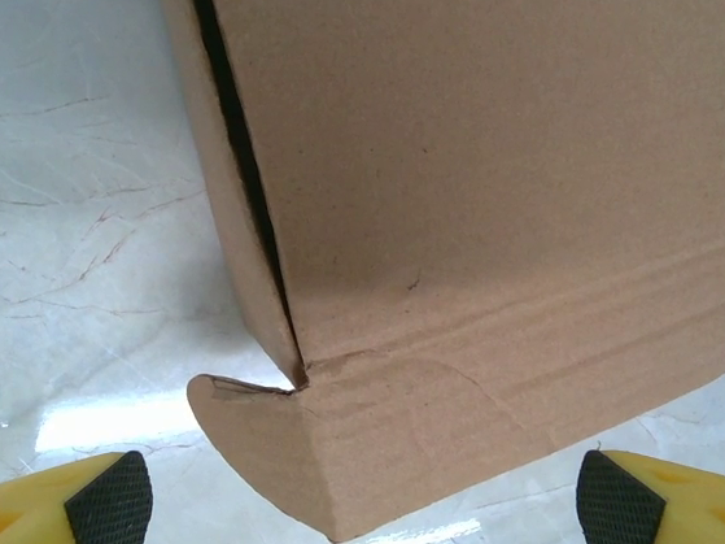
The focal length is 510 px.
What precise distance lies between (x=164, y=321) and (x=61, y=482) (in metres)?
0.088

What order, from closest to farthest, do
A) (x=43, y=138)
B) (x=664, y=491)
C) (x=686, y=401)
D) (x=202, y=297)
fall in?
(x=664, y=491), (x=43, y=138), (x=202, y=297), (x=686, y=401)

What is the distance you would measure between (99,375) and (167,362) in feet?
0.067

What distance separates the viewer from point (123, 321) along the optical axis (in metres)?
0.155

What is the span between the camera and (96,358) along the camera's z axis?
6.07 inches

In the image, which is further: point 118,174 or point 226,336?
point 226,336

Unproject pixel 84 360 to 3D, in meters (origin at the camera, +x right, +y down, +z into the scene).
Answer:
(-0.085, 0.027, 0.153)

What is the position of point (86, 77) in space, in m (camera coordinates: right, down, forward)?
(-0.074, -0.052, 0.137)

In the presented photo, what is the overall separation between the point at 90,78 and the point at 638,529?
0.520 feet

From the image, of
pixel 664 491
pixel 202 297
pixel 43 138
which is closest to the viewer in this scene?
pixel 664 491

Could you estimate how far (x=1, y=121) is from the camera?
132 millimetres

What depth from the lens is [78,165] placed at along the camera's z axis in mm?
141

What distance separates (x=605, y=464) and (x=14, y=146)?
0.156m

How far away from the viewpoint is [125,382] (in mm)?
159

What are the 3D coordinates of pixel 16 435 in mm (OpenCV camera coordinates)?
(-105, 50, 151)

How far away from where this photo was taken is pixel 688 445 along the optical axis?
27.8 centimetres

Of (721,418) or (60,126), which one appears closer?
(60,126)

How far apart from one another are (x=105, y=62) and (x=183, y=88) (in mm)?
21

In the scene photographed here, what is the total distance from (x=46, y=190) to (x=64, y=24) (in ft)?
0.143

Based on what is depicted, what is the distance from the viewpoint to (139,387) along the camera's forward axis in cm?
16.1

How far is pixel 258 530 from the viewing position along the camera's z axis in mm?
190

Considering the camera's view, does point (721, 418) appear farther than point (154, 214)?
Yes

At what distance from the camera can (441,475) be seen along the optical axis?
12.8cm
